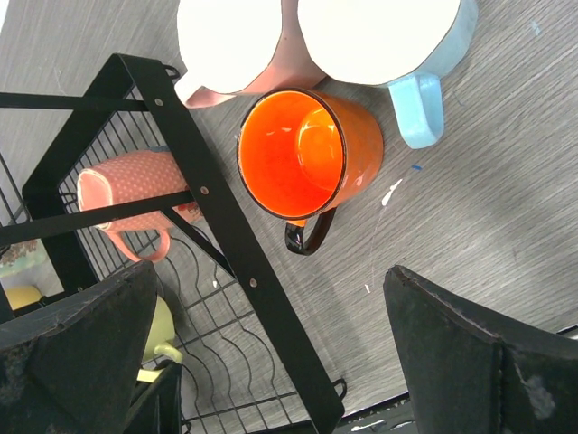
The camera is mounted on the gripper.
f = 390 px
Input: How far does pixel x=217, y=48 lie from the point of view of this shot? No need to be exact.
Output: 0.25 meters
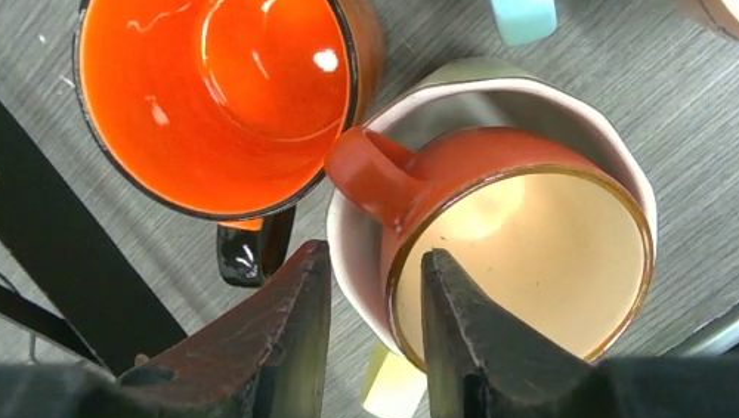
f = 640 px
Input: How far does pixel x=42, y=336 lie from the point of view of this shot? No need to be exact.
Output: 0.24 meters
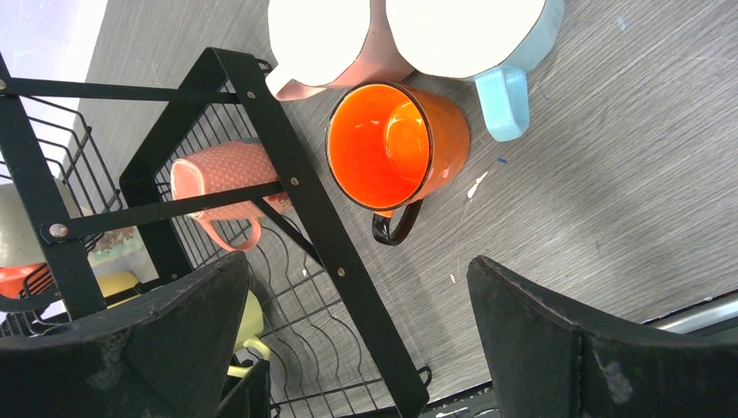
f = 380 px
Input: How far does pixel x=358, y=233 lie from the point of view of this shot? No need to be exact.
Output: 0.39 meters
